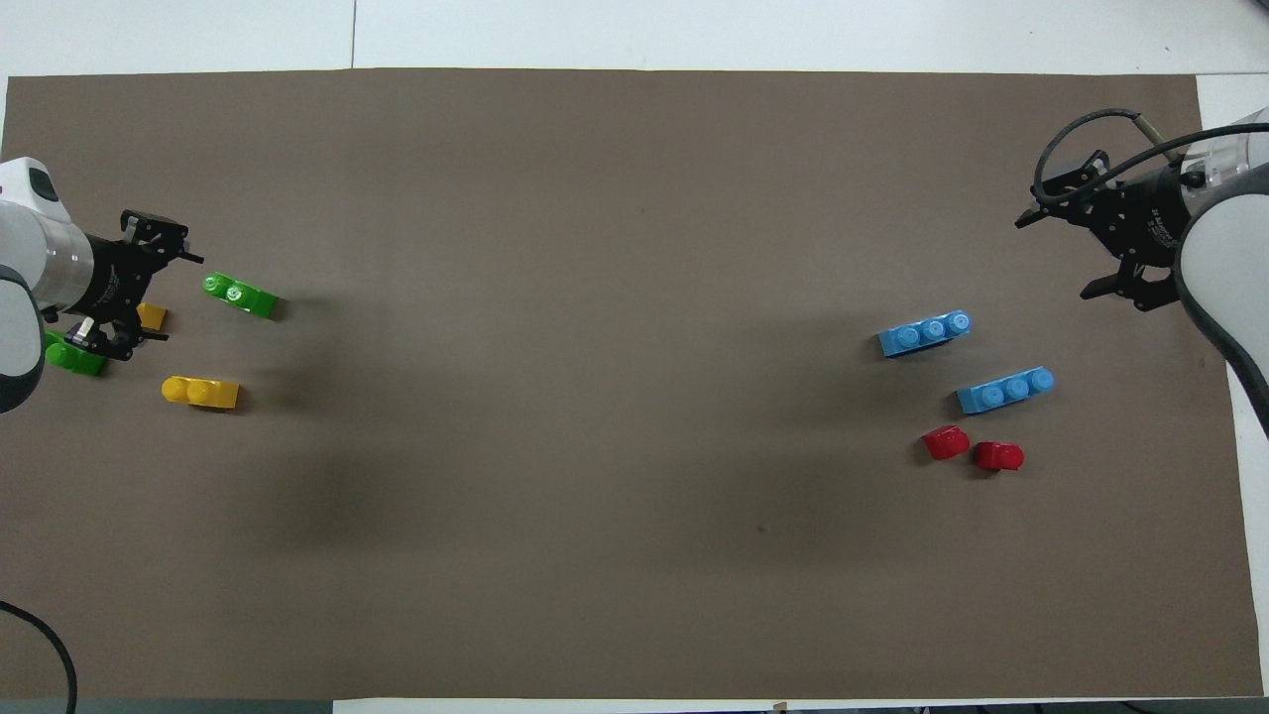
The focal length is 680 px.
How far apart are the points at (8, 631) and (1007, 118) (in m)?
1.394
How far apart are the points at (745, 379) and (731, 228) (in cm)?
19.7
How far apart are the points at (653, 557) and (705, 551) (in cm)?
6.4
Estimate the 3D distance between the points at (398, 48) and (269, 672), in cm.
80.2
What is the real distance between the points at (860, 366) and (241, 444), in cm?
77.9
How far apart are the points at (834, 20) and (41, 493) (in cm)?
118.3
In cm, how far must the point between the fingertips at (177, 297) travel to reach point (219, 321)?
11.4
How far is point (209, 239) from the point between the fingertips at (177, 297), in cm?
16.1
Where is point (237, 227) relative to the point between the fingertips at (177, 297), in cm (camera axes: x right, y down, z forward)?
-1.0, -10.1, 13.0
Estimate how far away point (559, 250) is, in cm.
87.6
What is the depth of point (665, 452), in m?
0.846
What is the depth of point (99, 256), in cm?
59.6
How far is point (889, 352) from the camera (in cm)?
84.7
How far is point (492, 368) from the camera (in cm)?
85.6
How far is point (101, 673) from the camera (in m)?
0.812
